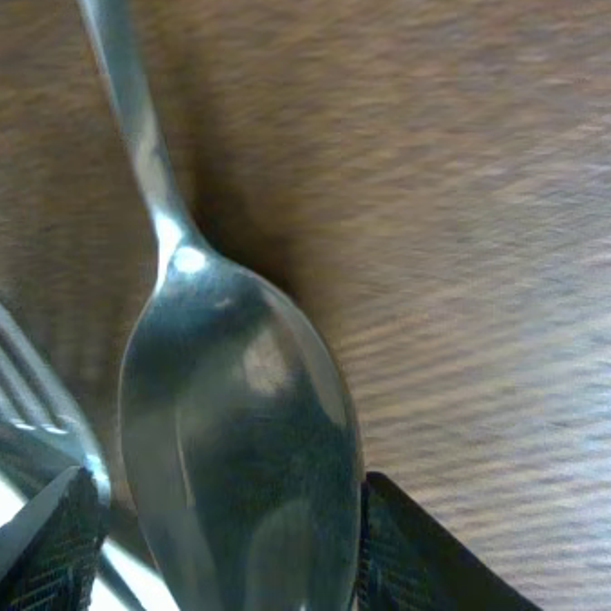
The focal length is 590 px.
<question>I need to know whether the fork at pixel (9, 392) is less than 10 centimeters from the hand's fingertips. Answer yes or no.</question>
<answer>yes</answer>
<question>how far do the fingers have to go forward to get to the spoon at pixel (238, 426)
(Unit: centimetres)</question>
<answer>~0.6 centimeters</answer>
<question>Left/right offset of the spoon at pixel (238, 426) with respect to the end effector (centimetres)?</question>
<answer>right: 0.3 centimeters</answer>
